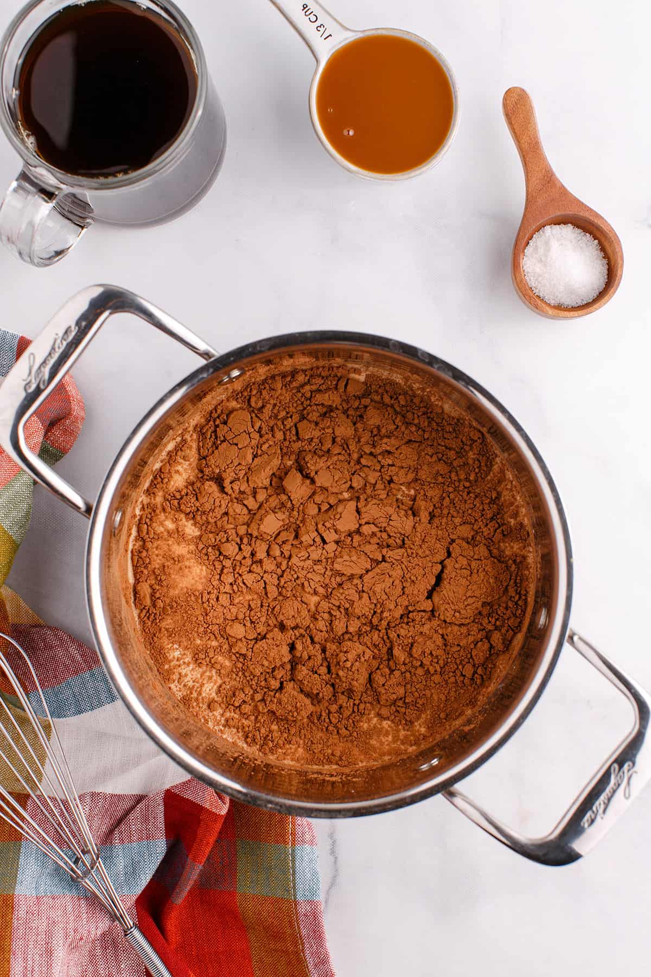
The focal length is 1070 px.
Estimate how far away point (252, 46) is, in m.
0.480
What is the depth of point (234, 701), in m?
0.456
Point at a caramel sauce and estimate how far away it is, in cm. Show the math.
Pixel: (384, 103)
Edges: (344, 44), (426, 162)
Apparent size = √((426 - 344)² + (162 - 44)²) = 144 px
Physical size ≈ 6.2 cm
Depth = focal length · physical size / apparent size = 1070 · 6.2 / 144 = 46.1 cm
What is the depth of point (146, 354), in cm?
48.2
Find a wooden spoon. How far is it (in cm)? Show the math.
Pixel: (553, 209)
Edges: (511, 88), (587, 312)
Apparent size = √((587 - 511)² + (312 - 88)²) = 237 px
Physical size ≈ 10.3 cm
Depth = focal length · physical size / apparent size = 1070 · 10.3 / 237 = 46.5 cm
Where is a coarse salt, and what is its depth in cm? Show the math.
Pixel: (564, 266)
Edges: (533, 236), (597, 295)
Apparent size = √((597 - 533)² + (295 - 236)²) = 87 px
Physical size ≈ 3.8 cm
Depth = focal length · physical size / apparent size = 1070 · 3.8 / 87 = 46.7 cm
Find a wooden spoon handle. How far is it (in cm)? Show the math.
Pixel: (529, 145)
Edges: (511, 88), (546, 196)
Apparent size = √((546 - 511)² + (196 - 88)²) = 114 px
Physical size ≈ 5.0 cm
Depth = focal length · physical size / apparent size = 1070 · 5.0 / 114 = 46.9 cm
